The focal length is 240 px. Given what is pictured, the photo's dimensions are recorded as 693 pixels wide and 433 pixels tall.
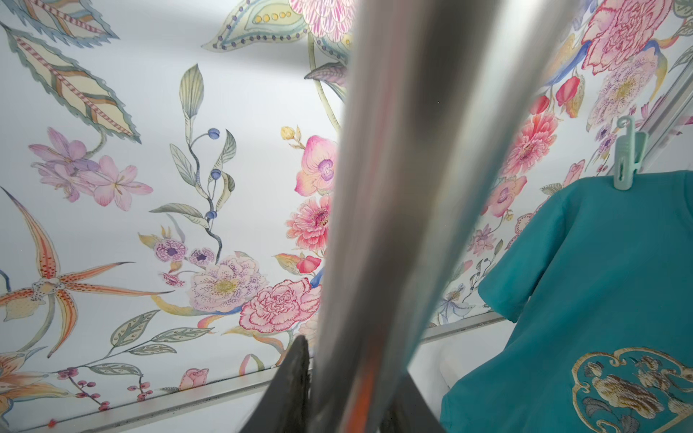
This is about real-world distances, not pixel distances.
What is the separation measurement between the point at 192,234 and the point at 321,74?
255 mm

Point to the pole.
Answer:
(413,187)

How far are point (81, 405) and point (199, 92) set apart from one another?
53.9 cm

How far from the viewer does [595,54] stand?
392 millimetres

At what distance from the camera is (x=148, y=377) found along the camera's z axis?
431 millimetres

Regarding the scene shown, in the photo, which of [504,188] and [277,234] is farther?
[504,188]

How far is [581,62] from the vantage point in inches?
15.40

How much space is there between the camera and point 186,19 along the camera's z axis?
220mm

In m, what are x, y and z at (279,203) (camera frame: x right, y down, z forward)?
(-0.091, -0.010, 0.346)

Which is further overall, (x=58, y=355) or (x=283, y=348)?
(x=283, y=348)

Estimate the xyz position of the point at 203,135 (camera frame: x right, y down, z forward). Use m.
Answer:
(-0.156, -0.079, 0.271)

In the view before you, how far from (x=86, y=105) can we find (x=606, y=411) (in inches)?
23.86

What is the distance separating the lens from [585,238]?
0.307 metres

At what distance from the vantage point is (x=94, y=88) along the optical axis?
224 millimetres

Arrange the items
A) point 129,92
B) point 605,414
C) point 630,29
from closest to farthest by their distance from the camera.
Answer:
1. point 129,92
2. point 605,414
3. point 630,29

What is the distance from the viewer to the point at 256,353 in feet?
1.623

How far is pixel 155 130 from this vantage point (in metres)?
0.254

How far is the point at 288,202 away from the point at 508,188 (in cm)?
44.8
